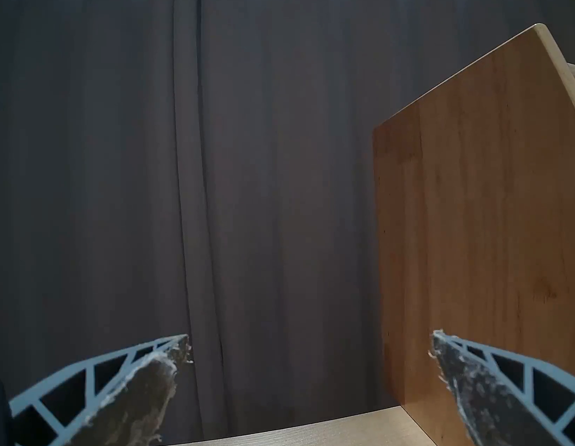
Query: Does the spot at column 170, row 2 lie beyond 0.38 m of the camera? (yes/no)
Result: Yes.
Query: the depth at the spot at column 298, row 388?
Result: 0.98 m.
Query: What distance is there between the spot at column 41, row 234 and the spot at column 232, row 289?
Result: 0.53 m.
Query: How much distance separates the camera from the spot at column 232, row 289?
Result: 0.96 m.
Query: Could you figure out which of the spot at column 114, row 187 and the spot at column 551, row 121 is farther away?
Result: The spot at column 114, row 187.
